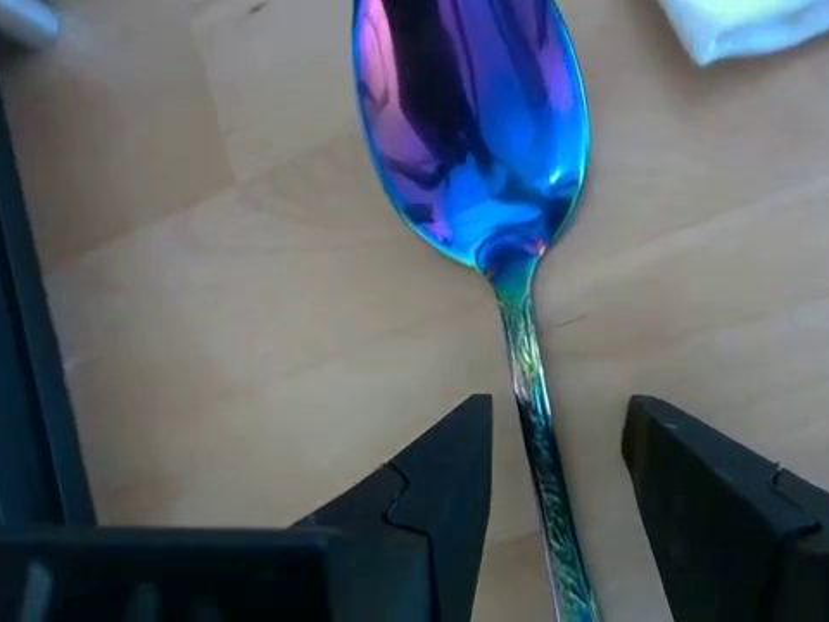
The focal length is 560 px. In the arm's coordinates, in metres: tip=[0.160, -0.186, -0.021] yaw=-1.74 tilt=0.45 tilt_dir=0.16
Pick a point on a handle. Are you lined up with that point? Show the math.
Handle: at (537, 467)
Going straight down, the gripper lands at: (550, 414)
Offset right in the image: about -0.002 m
Offset up in the image: about -0.010 m
Image right, in the arm's axes = (cos(yaw), sin(yaw)) = (cos(-1.74), sin(-1.74)) = (-0.168, -0.986)
Image up, in the arm's axes = (-sin(yaw), cos(yaw)) = (0.986, -0.168)
Move = offset right * image right + offset up * image up = -0.002 * (-0.168, -0.986) + (-0.010) * (0.986, -0.168) = (-0.010, 0.004) m
Target = tip + move = (0.160, -0.186) + (-0.010, 0.004) = (0.150, -0.182) m
Distance to move = sqrt((-0.010)^2 + 0.004^2) = 0.011 m
Lined up (within 0.02 m)? 0.011 < 0.02, so yes
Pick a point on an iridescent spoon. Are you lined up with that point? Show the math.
Iridescent spoon: at (468, 121)
Going straight down, the gripper lands at: (550, 414)
Offset right in the image: about -0.014 m
Offset up in the image: about 0.054 m
Image right, in the arm's axes = (cos(yaw), sin(yaw)) = (cos(-1.74), sin(-1.74)) = (-0.168, -0.986)
Image up, in the arm's axes = (-sin(yaw), cos(yaw)) = (0.986, -0.168)
Move = offset right * image right + offset up * image up = -0.014 * (-0.168, -0.986) + 0.054 * (0.986, -0.168) = (0.056, 0.005) m
Target = tip + move = (0.160, -0.186) + (0.056, 0.005) = (0.216, -0.181) m
Distance to move = sqrt(0.056^2 + 0.005^2) = 0.056 m
Lined up (within 0.02 m)? 0.056 >= 0.02, so no
